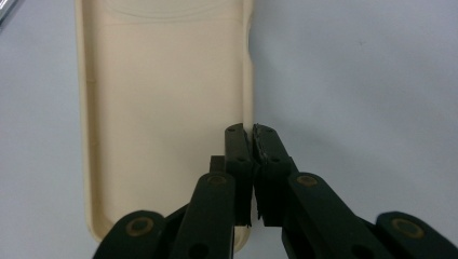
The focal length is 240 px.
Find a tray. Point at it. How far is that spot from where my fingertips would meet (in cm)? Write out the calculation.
Where the fingertips would meet: pixel (247, 142), depth ≈ 11.2 cm
Tray: pixel (165, 73), depth ≈ 9.6 cm
Forward = object depth - fingertip depth = 9.6 - 11.2 = -1.6 cm
Right of the fingertips ≈ -3.5 cm
Down from the fingertips ≈ -2.9 cm
Total distance = √(forward² + right² + down²) = √((-1.6)² + (-3.5)² + (-2.9)²) = 4.8 cm
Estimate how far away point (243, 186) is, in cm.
6.9
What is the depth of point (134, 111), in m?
0.098
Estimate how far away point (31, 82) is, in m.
0.138
